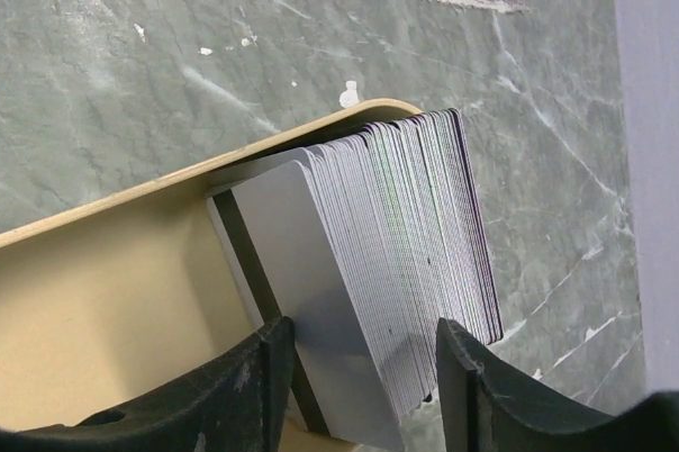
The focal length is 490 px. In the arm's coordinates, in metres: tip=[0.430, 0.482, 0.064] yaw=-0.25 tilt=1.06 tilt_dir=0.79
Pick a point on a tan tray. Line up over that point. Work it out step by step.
Tan tray: pixel (64, 314)
Spot straight below the gripper: (364, 328)
Error right in the picture ≈ -0.072 m
Error up in the picture ≈ 0.005 m
Picture right, in the arm's axes = (cos(yaw), sin(yaw)) = (cos(-0.25), sin(-0.25)) = (0.969, -0.247)
Picture up, in the arm's axes = (-sin(yaw), cos(yaw)) = (0.247, 0.969)
Move = error right × picture right + error up × picture up = -0.072 × (0.969, -0.247) + 0.005 × (0.247, 0.969) = (-0.069, 0.023) m
Goal = tip + move = (0.430, 0.482) + (-0.069, 0.023) = (0.361, 0.505) m
Distance to move = √((-0.069)² + 0.023²) = 0.073 m
Lined up already (within 0.02 m)? 0.073 ≥ 0.02, so no
